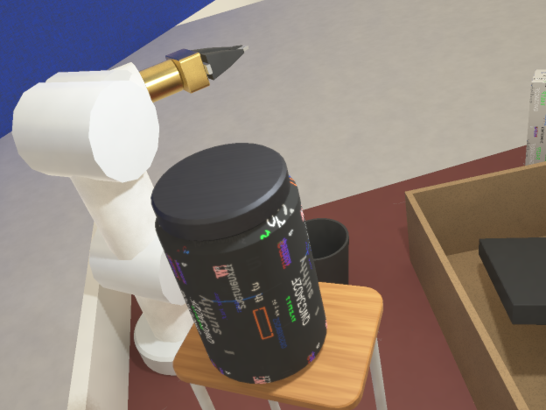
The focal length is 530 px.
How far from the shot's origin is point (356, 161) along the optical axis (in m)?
2.35

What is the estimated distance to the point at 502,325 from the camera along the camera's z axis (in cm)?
64.2

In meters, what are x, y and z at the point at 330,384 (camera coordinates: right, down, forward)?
(0.037, 0.115, 0.345)

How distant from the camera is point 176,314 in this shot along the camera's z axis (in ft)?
2.14

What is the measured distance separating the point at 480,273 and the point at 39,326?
65.74 inches

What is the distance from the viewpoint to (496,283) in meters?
0.58

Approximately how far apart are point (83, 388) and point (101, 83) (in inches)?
12.29

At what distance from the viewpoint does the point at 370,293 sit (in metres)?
0.40

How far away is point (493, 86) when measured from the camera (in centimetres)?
263.6

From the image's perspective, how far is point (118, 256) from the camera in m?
0.60

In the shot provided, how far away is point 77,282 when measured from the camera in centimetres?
206.2

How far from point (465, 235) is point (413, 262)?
7.8 centimetres

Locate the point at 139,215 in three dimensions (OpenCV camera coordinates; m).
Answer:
(-0.144, 0.011, 0.567)

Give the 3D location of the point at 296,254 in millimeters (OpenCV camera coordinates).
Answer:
(13, 29, 310)

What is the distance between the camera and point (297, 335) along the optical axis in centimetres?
33.4
